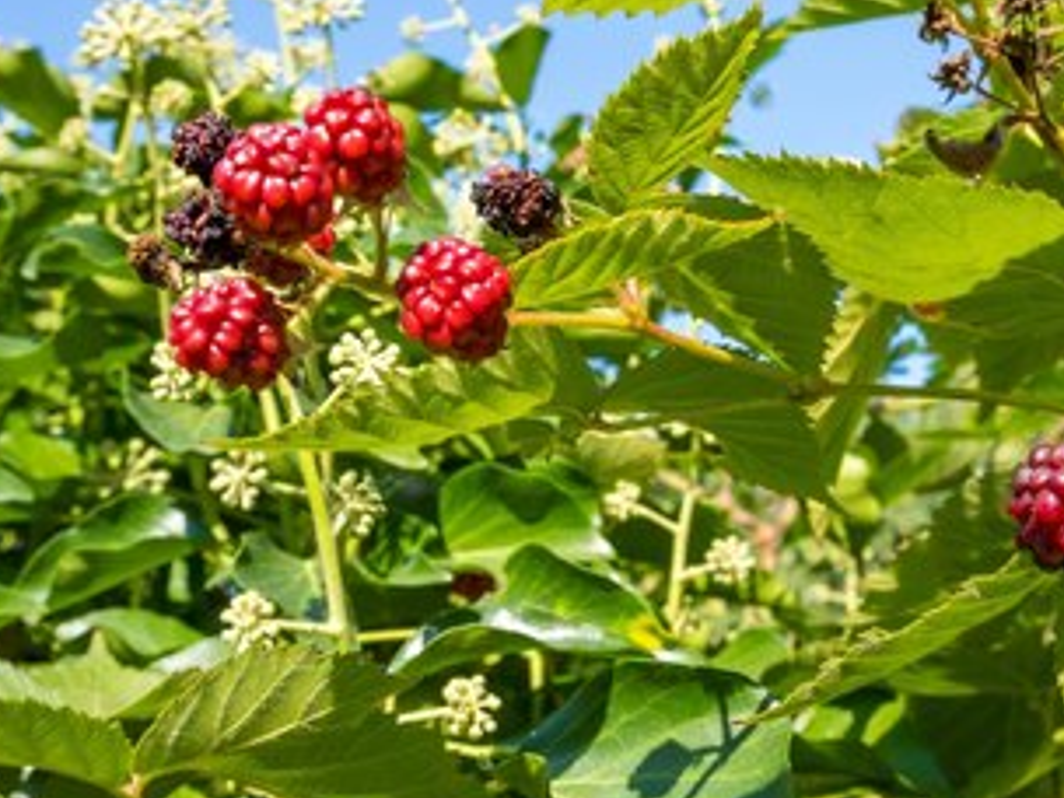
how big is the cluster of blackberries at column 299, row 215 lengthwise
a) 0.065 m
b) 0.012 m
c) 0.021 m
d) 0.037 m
a

